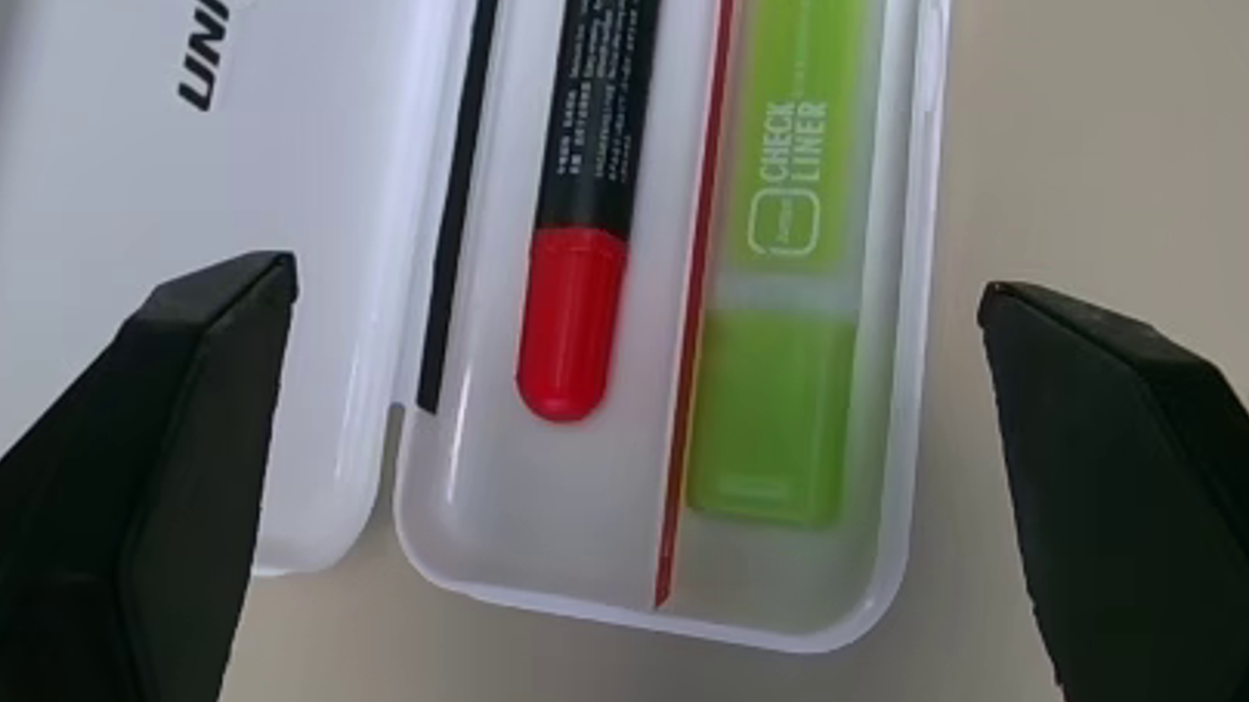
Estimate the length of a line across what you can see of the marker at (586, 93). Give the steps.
Physical span ≈ 1.6 cm
Opposite edges: (555, 89), (644, 101)
Span in the image = √((644 - 555)² + (101 - 89)²) = 90 px
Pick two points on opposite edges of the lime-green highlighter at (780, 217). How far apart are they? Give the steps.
Physical span ≈ 2.5 cm
Opposite edges: (714, 211), (865, 225)
Span in the image = √((865 - 714)² + (225 - 211)²) = 152 px
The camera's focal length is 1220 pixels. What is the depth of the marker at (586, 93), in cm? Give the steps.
Depth = focal length · physical span / span in the image = 1220 · 1.6 / 90 = 21.7 cm
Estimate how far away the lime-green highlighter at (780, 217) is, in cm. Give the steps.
Depth = focal length · physical span / span in the image = 1220 · 2.5 / 152 = 20.1 cm
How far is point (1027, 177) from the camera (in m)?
0.206
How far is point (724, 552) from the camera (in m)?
0.204
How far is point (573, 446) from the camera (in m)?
0.217
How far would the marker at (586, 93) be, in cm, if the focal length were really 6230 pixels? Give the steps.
Depth = focal length · physical span / span in the image = 6230 · 1.6 / 90 = 110.8 cm
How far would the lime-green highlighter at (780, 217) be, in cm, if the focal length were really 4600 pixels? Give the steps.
Depth = focal length · physical span / span in the image = 4600 · 2.5 / 152 = 75.7 cm
